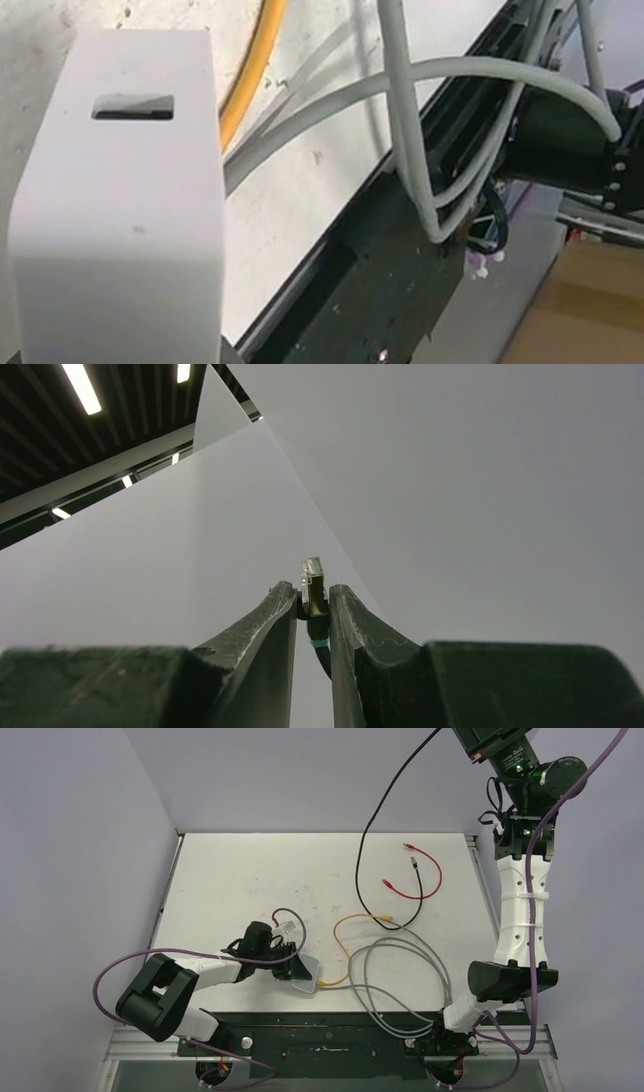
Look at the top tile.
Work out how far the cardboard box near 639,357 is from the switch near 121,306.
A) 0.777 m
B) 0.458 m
A
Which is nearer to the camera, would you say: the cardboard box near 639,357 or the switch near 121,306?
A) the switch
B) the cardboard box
A
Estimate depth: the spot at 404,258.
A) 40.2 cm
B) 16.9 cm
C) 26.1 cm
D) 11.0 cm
A
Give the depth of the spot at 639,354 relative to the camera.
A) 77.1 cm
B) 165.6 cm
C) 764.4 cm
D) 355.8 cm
A
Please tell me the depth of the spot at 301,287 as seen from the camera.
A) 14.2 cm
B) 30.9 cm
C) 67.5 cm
B
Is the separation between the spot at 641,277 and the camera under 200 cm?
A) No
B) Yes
B
